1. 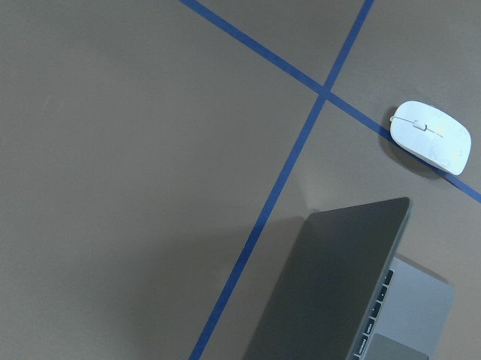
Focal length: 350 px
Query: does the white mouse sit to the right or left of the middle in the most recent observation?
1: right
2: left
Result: 1
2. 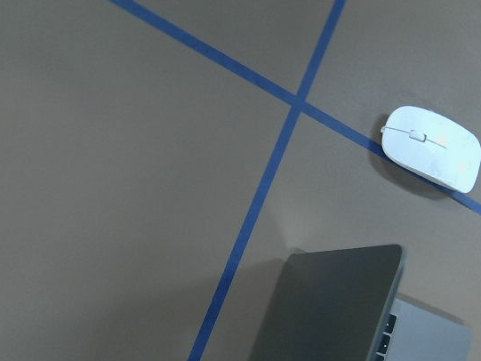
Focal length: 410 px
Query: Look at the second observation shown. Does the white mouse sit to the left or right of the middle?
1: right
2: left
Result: 1
